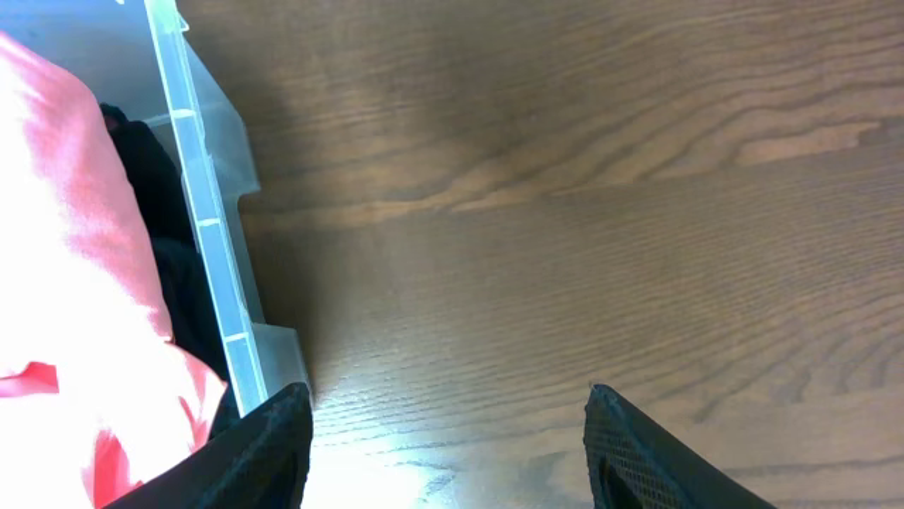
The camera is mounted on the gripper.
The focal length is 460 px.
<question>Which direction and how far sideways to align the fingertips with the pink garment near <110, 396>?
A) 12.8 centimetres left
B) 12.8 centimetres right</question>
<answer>A</answer>
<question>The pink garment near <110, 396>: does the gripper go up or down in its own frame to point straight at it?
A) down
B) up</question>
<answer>A</answer>
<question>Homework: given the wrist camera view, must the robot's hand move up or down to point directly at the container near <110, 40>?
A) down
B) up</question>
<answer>B</answer>
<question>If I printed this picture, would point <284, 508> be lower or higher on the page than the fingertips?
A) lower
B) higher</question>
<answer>A</answer>
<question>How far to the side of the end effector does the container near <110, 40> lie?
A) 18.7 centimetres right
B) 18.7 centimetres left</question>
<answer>B</answer>
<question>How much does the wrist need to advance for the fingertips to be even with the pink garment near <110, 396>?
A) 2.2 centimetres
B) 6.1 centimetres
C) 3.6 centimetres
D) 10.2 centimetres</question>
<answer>B</answer>
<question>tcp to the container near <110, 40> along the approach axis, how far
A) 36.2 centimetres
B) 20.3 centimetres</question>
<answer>B</answer>
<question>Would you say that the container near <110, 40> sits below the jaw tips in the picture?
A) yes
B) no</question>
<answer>B</answer>
